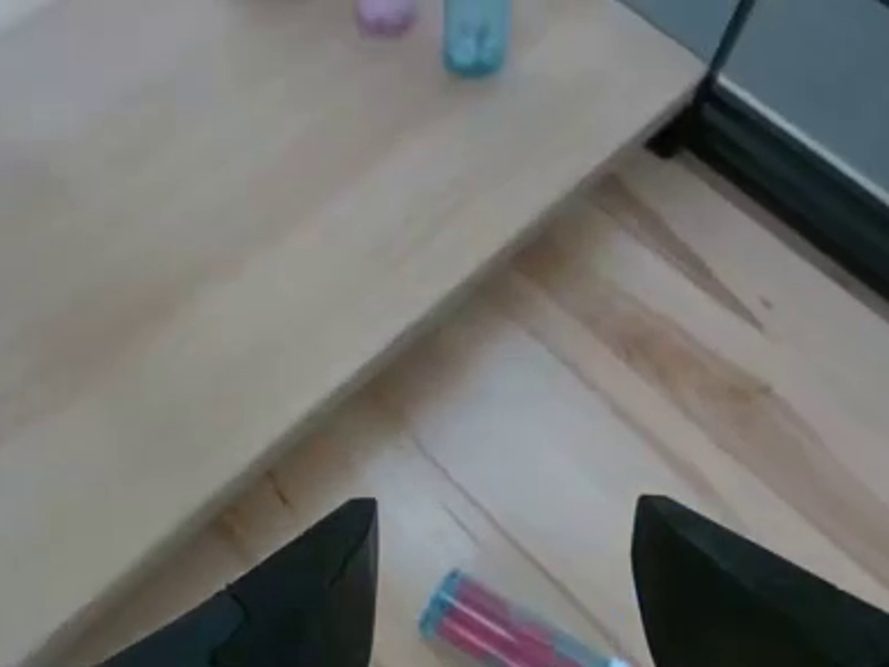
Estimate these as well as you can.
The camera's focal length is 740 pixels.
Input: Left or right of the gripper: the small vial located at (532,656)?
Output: right
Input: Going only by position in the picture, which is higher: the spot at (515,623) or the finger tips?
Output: the finger tips
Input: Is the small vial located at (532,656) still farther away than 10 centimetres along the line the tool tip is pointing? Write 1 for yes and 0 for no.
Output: 0
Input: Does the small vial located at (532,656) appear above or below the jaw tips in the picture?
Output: below
